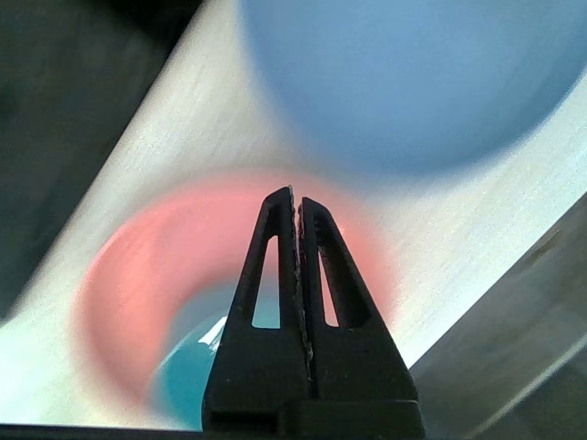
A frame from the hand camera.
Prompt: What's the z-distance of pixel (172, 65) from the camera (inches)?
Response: 8.8 inches

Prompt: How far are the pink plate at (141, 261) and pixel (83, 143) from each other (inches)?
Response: 3.1 inches

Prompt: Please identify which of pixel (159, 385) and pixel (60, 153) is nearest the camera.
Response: pixel (60, 153)

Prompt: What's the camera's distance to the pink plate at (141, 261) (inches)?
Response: 9.8 inches

